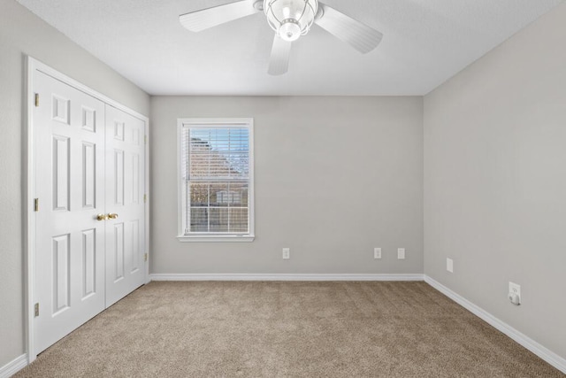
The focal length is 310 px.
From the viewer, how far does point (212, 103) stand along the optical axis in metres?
3.88

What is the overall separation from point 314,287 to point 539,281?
6.90 feet

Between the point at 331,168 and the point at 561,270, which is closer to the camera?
the point at 561,270

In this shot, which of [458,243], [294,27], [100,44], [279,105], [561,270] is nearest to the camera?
[294,27]

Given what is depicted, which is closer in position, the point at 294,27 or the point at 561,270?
the point at 294,27

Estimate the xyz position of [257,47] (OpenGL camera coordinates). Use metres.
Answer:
(-0.21, 1.18, -2.58)

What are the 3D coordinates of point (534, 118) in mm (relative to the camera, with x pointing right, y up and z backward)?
(1777, 500, -2193)

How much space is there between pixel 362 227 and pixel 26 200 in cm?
328

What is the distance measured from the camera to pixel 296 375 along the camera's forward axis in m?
1.91

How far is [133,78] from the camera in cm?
330

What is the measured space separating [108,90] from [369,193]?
3074mm

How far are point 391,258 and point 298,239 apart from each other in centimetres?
119

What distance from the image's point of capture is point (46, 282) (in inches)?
86.8

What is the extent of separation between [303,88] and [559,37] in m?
2.22

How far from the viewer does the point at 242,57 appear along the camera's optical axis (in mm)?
2758

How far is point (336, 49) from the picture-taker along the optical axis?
262 cm

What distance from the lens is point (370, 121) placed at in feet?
12.8

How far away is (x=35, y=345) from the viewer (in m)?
2.11

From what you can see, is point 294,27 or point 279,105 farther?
point 279,105

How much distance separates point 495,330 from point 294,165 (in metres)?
2.54

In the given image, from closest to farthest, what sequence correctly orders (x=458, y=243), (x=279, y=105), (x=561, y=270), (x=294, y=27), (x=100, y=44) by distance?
(x=294, y=27) < (x=561, y=270) < (x=100, y=44) < (x=458, y=243) < (x=279, y=105)

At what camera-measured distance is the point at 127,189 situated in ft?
11.0

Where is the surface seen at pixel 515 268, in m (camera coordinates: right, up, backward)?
(1.77, -0.61, -2.37)
